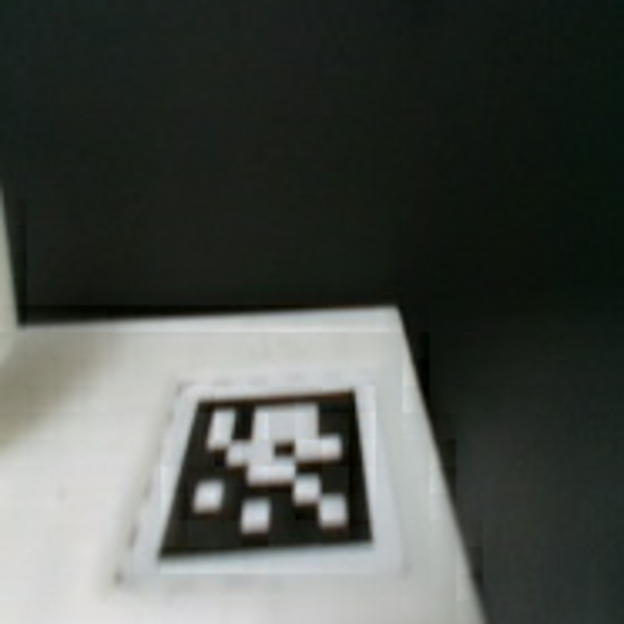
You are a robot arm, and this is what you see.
<question>Distance from camera to the spot at pixel (414, 202): does it exceed 6 centimeters?</question>
<answer>yes</answer>
<question>Distance from camera to the spot at pixel (377, 347): does it exceed 3 centimeters?</question>
<answer>yes</answer>
<question>Distance from camera to the spot at pixel (85, 360): does it exceed 20 centimeters?</question>
<answer>no</answer>
<question>Distance from camera to the spot at pixel (276, 404): does it exceed 13 centimeters?</question>
<answer>no</answer>
<question>Distance from camera to the spot at pixel (169, 239): does it exceed 5 centimeters?</question>
<answer>yes</answer>
<question>Distance from camera to the spot at pixel (337, 404): does it exceed 10 centimeters?</question>
<answer>no</answer>
<question>What's the depth to the spot at pixel (92, 125)? Report lengths in centimetres. Leave out the unit.</question>
<answer>8.1</answer>
<question>Distance of the spot at pixel (85, 360) relative to the spot at pixel (337, 404)? Report lengths in centimetres. Leave out the unit.</question>
<answer>3.8</answer>
